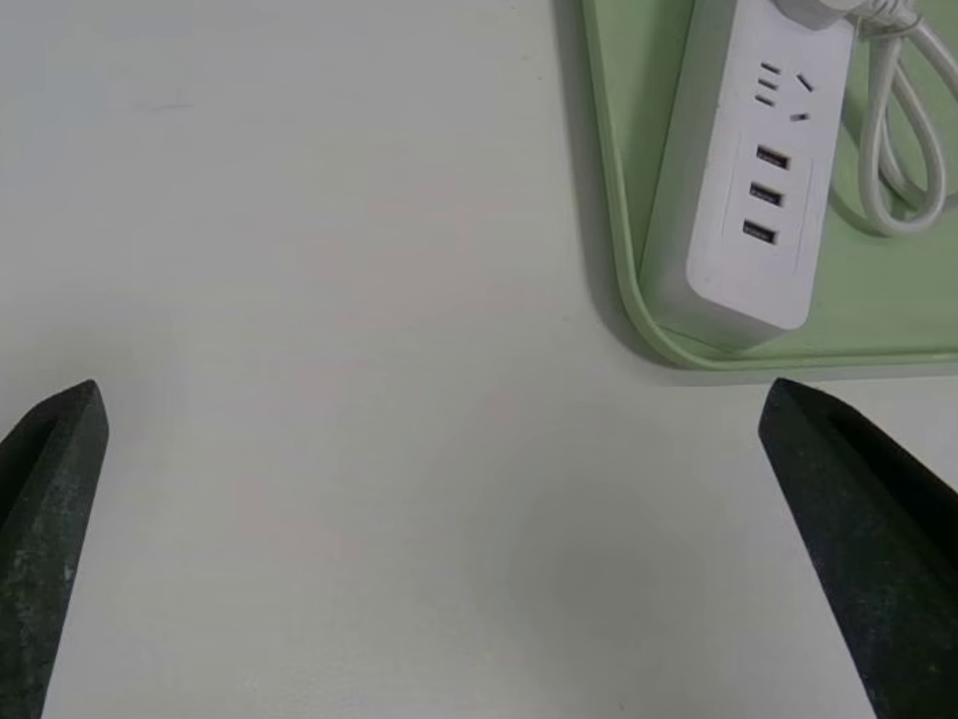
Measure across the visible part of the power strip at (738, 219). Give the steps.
True size ≈ 12.2 cm
Edges: (714, 343), (780, 12)
Size in pixels = √((780 - 714)² + (343 - 12)²) = 338 px
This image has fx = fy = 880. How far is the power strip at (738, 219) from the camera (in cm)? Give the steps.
Depth = focal length × true size / size in pixels = 880 × 12.2 / 338 = 31.8 cm
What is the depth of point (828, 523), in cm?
10.9
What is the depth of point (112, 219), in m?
0.273
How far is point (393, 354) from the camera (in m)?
0.290
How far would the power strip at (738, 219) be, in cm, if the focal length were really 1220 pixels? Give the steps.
Depth = focal length × true size / size in pixels = 1220 × 12.2 / 338 = 44.0 cm
